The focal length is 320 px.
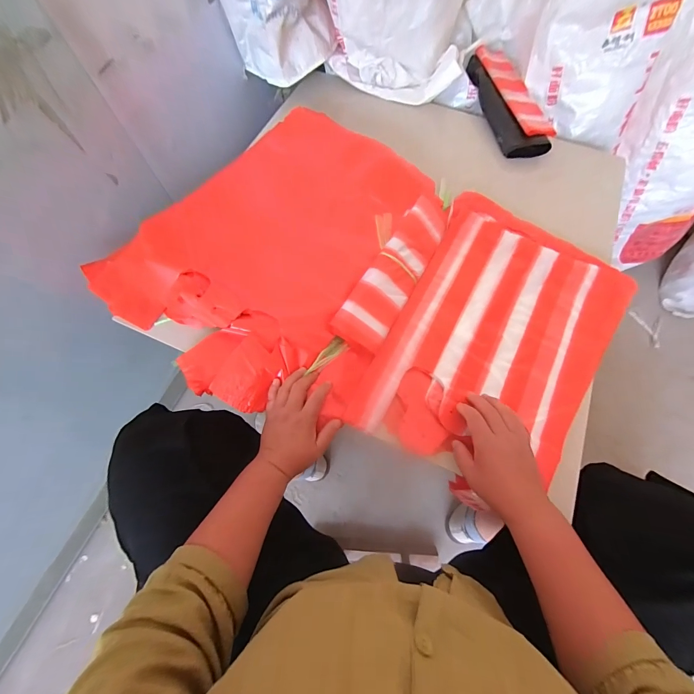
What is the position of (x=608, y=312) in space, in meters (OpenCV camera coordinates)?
(0.444, -0.058, 0.541)

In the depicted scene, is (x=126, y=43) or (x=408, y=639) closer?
(x=408, y=639)

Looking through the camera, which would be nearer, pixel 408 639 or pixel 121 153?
pixel 408 639

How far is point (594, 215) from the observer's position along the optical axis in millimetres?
677

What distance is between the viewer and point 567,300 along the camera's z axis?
557mm

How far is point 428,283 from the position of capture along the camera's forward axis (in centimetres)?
55.7

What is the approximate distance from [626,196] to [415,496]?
97.5 cm

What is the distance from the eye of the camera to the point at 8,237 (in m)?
0.493

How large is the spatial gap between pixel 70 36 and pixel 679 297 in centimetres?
155.5

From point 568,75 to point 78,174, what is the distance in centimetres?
97.0

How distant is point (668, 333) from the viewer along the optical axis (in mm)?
1010

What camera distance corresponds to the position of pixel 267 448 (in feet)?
1.529

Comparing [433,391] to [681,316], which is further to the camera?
[681,316]

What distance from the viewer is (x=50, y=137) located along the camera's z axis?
17.36 inches

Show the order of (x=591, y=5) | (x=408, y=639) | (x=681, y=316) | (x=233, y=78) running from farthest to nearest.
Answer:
(x=681, y=316), (x=233, y=78), (x=591, y=5), (x=408, y=639)

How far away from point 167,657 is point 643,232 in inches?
52.90

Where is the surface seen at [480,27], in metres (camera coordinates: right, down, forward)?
(0.334, -0.798, 0.797)

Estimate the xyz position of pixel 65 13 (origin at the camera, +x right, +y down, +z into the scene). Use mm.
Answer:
(-367, -435, 415)

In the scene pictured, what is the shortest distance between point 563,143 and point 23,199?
1.013 meters

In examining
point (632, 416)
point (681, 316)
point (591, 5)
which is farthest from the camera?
point (681, 316)

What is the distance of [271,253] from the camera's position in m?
0.567

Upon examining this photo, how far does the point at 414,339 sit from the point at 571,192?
0.538 m

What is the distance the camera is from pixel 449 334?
0.532 metres
